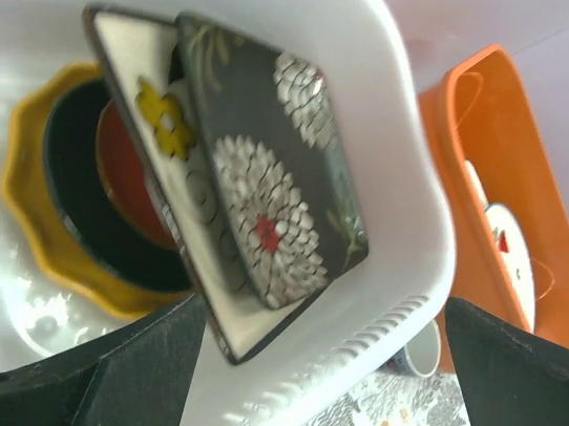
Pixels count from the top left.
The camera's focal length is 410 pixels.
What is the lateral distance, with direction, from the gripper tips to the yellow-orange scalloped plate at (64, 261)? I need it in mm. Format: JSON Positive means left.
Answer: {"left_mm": 162}
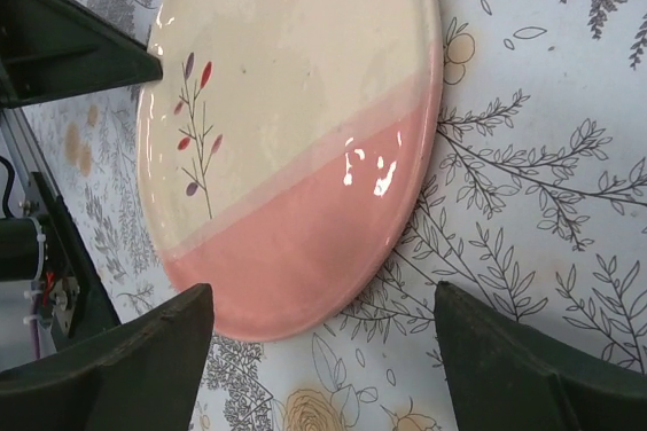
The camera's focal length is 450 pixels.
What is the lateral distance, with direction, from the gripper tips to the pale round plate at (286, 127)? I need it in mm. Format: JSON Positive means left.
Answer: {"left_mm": 17}
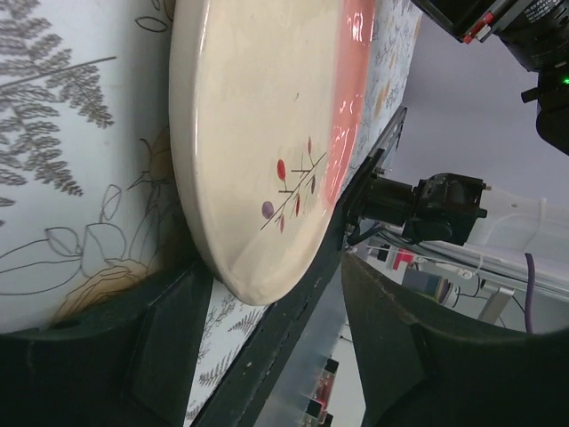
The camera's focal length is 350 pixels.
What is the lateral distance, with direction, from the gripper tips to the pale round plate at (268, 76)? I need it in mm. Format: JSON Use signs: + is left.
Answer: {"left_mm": 3}
